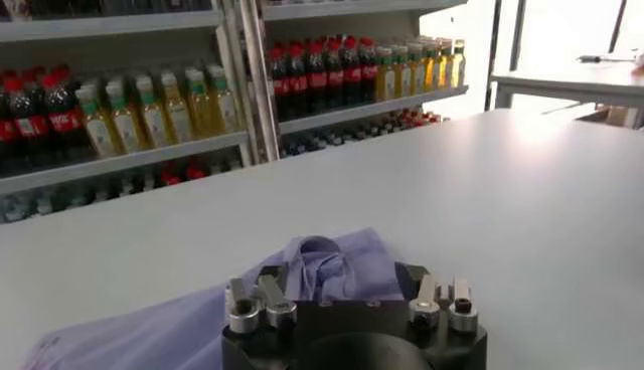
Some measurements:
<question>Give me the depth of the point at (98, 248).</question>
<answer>Roughly 0.392 m.</answer>
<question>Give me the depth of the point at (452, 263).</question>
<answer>Roughly 0.318 m.</answer>
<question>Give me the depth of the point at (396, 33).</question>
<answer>Roughly 1.595 m.</answer>
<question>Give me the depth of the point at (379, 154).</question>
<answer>Roughly 0.595 m.</answer>
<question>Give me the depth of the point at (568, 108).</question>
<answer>Roughly 2.506 m.</answer>
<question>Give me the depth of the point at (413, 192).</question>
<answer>Roughly 0.457 m.</answer>
